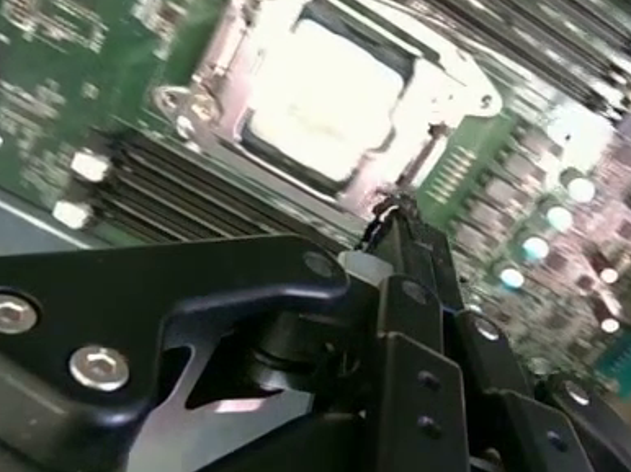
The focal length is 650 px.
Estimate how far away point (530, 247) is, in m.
0.239
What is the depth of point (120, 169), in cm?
23.2
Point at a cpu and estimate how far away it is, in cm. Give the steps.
Position in the image: (324, 84)
Edge pixels: (263, 63), (381, 142)
Apparent span = √((381 − 263)² + (142 − 63)²) = 142 px
True span ≈ 4.7 cm
Depth = focal length × true span / apparent span = 650 × 4.7 / 142 = 21.5 cm
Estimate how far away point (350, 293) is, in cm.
12.1
